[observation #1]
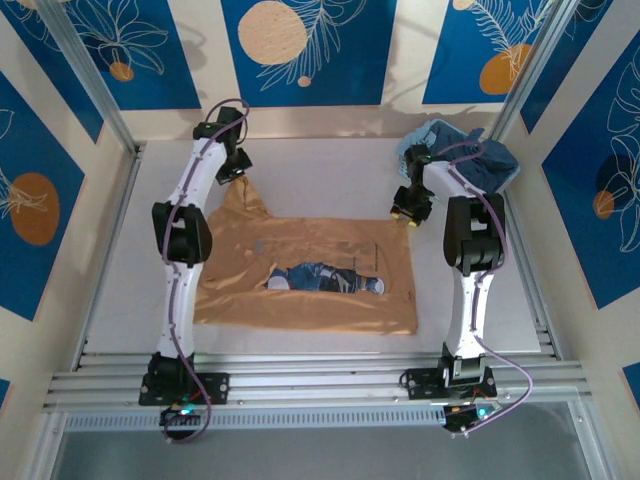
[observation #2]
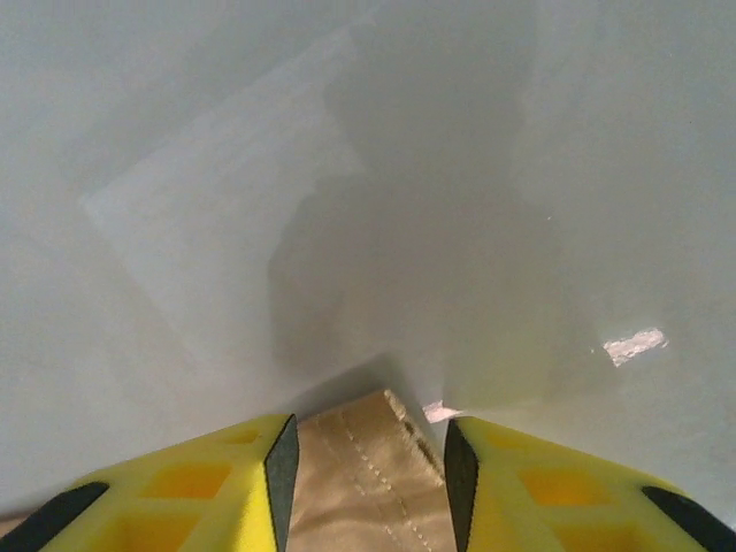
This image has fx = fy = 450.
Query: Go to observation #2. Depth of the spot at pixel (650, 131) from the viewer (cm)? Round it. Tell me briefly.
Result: Around 7 cm.
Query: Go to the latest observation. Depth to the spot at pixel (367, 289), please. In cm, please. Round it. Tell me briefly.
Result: 9 cm, roughly.
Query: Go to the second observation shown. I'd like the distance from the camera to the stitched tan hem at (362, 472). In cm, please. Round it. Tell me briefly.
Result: I'd estimate 10 cm.
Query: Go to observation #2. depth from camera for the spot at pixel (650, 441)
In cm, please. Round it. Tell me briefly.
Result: Around 10 cm.
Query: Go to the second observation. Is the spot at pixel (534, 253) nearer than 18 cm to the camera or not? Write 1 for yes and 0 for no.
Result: 1
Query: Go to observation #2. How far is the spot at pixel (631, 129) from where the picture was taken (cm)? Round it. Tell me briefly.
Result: Estimated at 7 cm.
